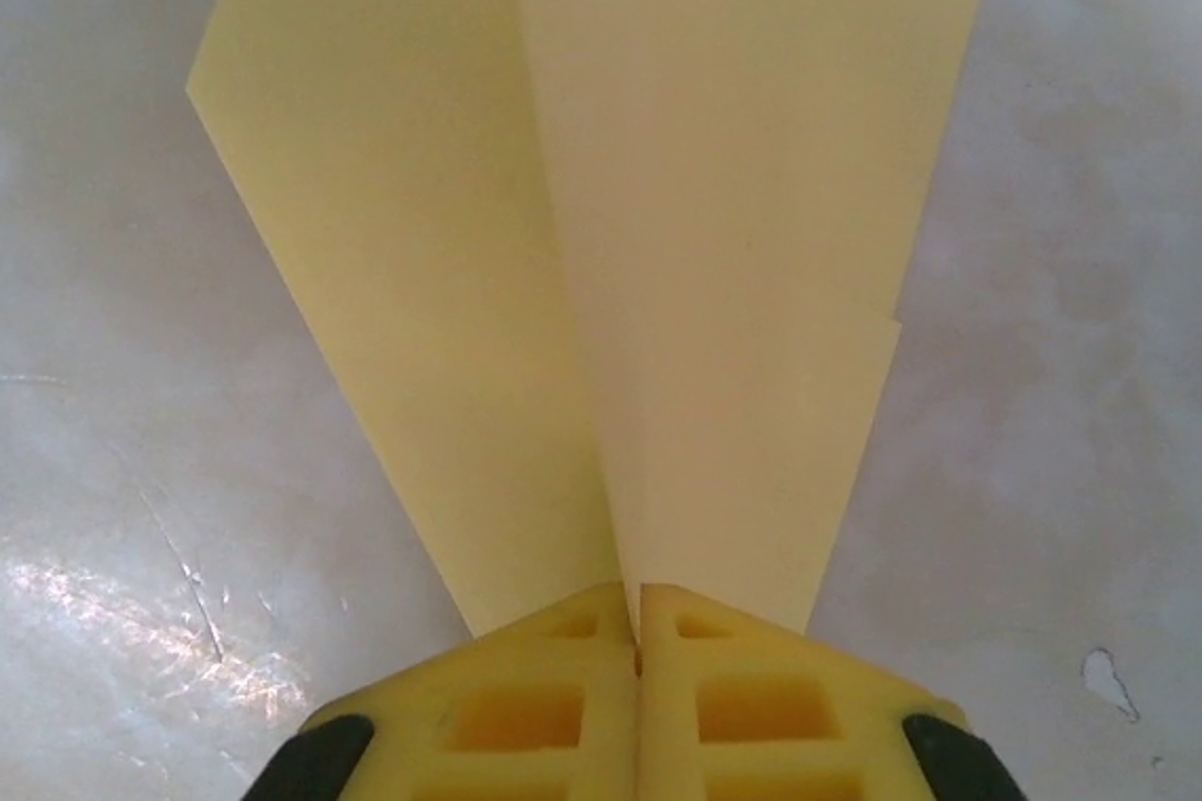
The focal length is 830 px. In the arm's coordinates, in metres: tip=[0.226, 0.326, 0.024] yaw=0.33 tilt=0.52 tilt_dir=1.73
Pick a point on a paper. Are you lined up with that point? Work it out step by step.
Paper: at (362, 83)
Going straight down, the gripper lands at: (621, 594)
Gap right in the picture ≈ -0.033 m
Gap up in the picture ≈ 0.066 m
Picture right, in the arm's axes = (cos(yaw), sin(yaw)) = (cos(0.33), sin(0.33)) = (0.946, 0.324)
Picture up, in the arm's axes = (-sin(yaw), cos(yaw)) = (-0.324, 0.946)
Move = gap right · picture right + gap up · picture up = -0.033 · (0.946, 0.324) + 0.066 · (-0.324, 0.946) = (-0.053, 0.052) m
Target = tip + move = (0.226, 0.326) + (-0.053, 0.052) = (0.173, 0.378) m
Distance to move = √((-0.053)² + 0.052²) = 0.074 m
Lined up (within 0.02 m)? 0.074 ≥ 0.02, so no
